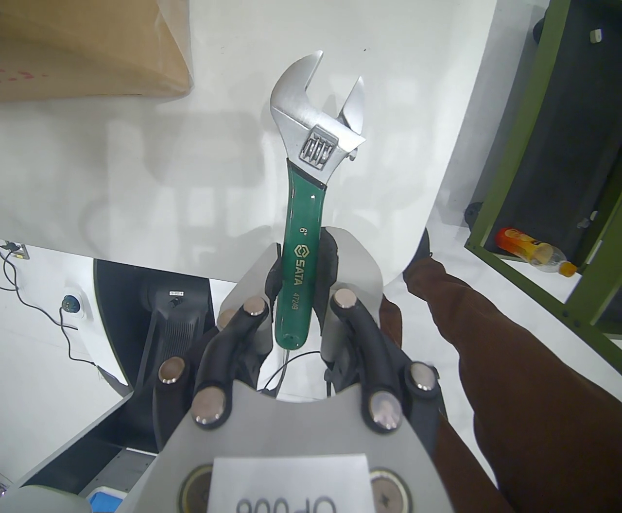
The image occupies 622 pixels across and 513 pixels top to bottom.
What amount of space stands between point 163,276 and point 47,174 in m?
0.540

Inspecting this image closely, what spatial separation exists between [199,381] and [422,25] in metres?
0.172

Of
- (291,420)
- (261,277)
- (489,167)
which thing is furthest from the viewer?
(489,167)

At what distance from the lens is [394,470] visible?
1.78 inches

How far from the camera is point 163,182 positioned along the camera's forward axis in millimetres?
150

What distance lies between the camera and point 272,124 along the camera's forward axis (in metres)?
0.129

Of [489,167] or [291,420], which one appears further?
[489,167]

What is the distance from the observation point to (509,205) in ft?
1.914

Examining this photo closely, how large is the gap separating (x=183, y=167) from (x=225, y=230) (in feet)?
0.153

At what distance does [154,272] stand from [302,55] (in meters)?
0.687

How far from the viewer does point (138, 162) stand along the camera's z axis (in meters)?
0.146

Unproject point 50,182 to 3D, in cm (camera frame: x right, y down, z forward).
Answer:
(-18.1, -4.9, 15.7)

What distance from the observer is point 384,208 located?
0.459ft

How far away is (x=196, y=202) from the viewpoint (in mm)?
153

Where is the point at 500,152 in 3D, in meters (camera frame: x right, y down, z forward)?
(0.590, -0.287, 0.639)

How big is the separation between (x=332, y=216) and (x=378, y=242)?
1.36 inches

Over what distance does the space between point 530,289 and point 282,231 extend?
1.879 feet

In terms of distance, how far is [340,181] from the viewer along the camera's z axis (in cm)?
13.6

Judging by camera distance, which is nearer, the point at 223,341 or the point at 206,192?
the point at 223,341

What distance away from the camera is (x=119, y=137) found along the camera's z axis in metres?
0.142

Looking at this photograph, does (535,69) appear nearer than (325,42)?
No

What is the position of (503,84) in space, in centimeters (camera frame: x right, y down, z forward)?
(55.3, -45.1, 56.7)

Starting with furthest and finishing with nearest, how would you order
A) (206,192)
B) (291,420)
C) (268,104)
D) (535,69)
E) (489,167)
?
1. (489,167)
2. (535,69)
3. (206,192)
4. (268,104)
5. (291,420)
